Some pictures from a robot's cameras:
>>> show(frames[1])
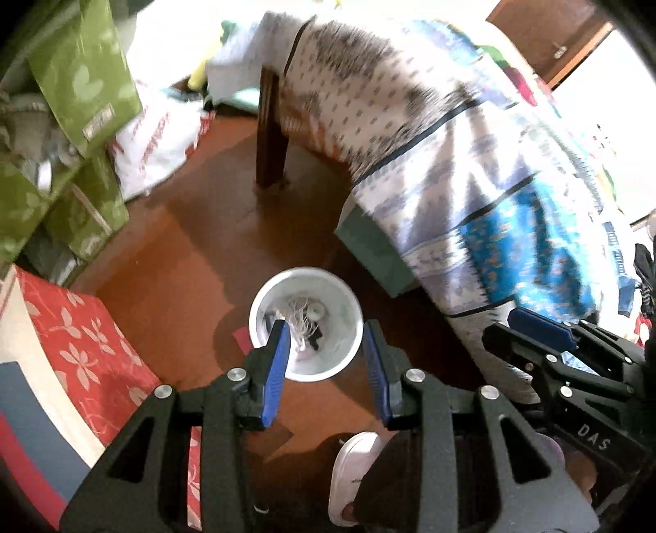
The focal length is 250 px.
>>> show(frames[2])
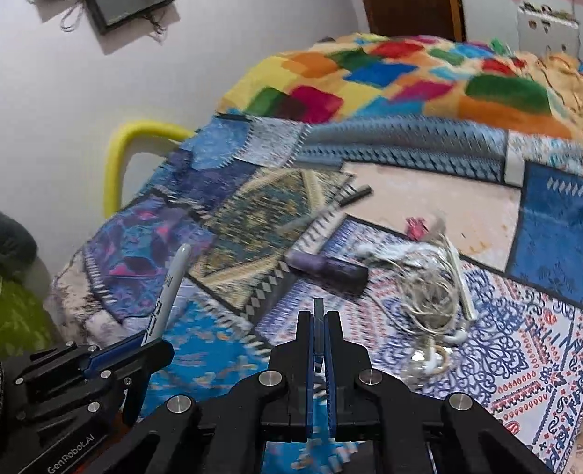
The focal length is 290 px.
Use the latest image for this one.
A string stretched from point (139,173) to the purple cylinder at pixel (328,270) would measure 113.5 cm.
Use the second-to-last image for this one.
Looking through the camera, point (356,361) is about 57.5 cm away.
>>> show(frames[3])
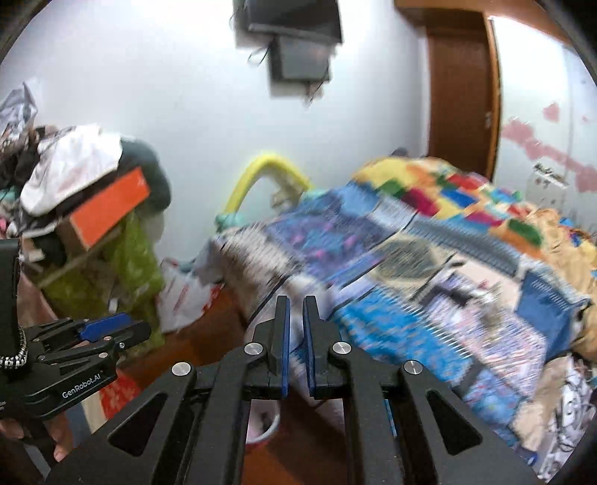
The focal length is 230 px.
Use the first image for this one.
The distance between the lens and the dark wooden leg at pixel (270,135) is 43.4 cm.
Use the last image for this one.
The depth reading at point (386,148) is 192.4 cm.
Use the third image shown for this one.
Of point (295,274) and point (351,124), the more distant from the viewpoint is point (351,124).
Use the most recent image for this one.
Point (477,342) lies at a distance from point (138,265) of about 84.9 cm.
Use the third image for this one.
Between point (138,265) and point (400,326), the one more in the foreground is point (400,326).
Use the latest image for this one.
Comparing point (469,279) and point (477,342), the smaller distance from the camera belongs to point (477,342).
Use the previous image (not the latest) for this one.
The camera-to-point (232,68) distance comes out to 133.1 cm.
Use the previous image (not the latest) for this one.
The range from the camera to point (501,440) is 4.1 cm.
